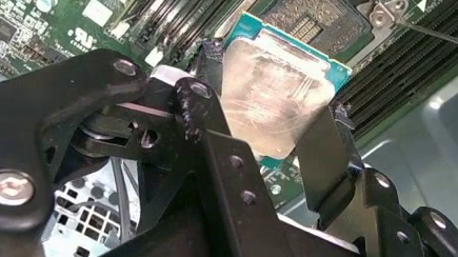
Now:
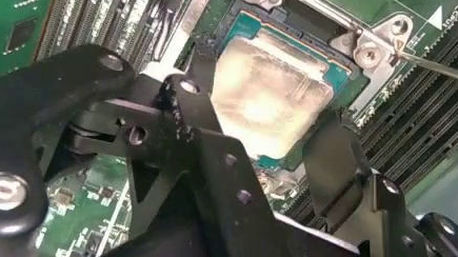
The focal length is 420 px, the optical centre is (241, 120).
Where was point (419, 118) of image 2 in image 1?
[400, 68]
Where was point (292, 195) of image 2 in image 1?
hidden
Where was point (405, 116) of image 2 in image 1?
[391, 66]
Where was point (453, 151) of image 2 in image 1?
[415, 97]
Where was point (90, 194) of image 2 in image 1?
hidden
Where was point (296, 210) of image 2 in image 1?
hidden
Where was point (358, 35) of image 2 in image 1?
[375, 4]
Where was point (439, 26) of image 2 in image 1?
[423, 10]
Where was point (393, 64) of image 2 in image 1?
[391, 28]
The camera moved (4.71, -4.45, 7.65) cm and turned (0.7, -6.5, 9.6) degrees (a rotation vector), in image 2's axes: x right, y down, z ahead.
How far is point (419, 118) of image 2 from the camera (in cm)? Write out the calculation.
Match in image 1: (400, 68)
Lens distortion: small
With the camera's turn undone = (400, 68) rotated by (-0.7, 6.5, -9.6) degrees = (445, 40)
Shift in y = 40 - 118 = -78 px
Pixels from centre = 40 - 120 = -80 px
Depth = (focal length · move down - pixels from centre · move ahead) / shift = (420 · (-4.45) - (-80) · 7.65) / (-78) = (-1869 - (-612)) / (-78) = -1257 / (-78) = 16.1 cm
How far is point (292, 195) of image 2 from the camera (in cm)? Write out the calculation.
Match in image 1: hidden, so can't triangulate
Depth ≈ 18.6 cm
